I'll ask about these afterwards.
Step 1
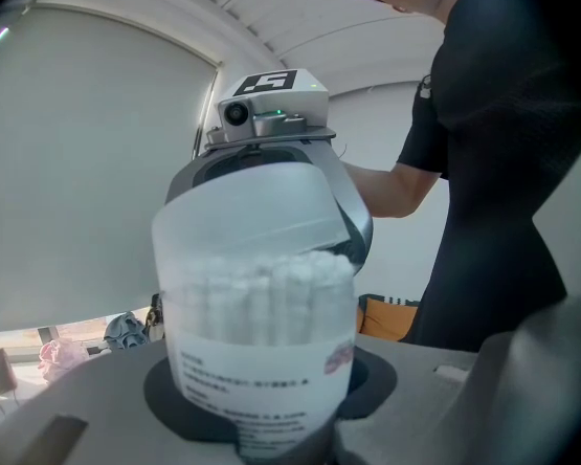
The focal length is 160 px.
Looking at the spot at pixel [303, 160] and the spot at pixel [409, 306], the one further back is the spot at pixel [409, 306].
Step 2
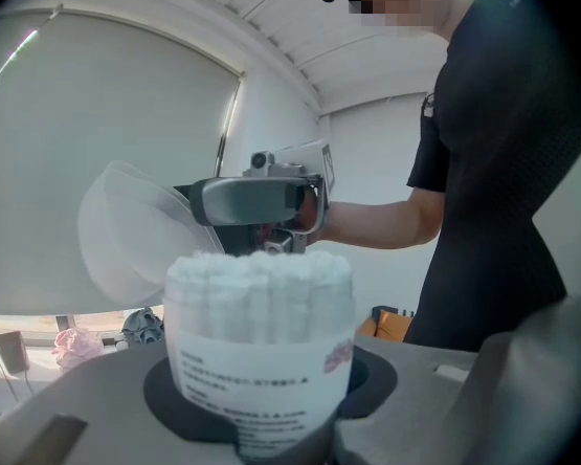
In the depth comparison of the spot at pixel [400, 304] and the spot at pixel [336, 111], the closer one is the spot at pixel [400, 304].
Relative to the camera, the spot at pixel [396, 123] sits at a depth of 141.0 centimeters.
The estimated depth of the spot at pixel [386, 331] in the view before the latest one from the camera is 99.6 centimeters.
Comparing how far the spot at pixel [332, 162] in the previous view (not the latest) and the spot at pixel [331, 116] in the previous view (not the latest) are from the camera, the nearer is the spot at pixel [332, 162] in the previous view (not the latest).
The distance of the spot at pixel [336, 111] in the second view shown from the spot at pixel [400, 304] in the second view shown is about 229.6 centimeters.
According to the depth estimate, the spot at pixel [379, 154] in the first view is 142.7 centimeters from the camera.
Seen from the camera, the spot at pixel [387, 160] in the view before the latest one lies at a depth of 139.0 centimeters.
